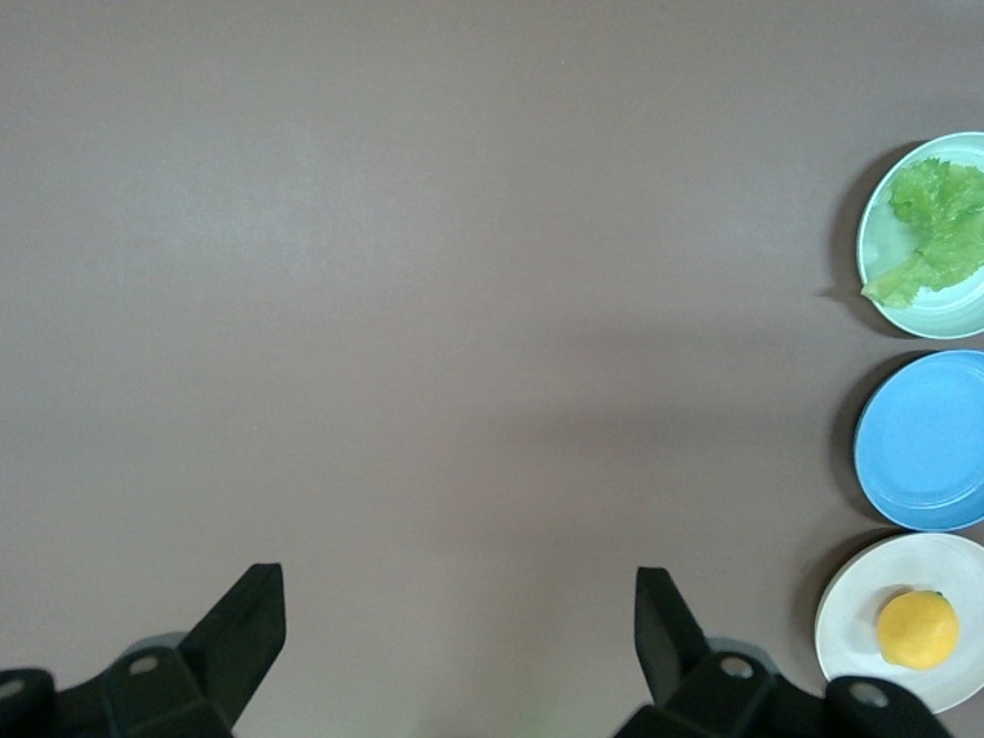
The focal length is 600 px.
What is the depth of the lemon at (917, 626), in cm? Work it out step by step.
Actual size ≈ 8.0 cm
Edge pixels: (917, 591), (917, 668)
Size in pixels = 668 - 591 = 77 px
Depth = focal length · actual size / size in pixels = 600 · 8.0 / 77 = 62.3 cm
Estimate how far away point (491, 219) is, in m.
0.59
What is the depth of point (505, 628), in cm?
66.9
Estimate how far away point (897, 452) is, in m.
0.64
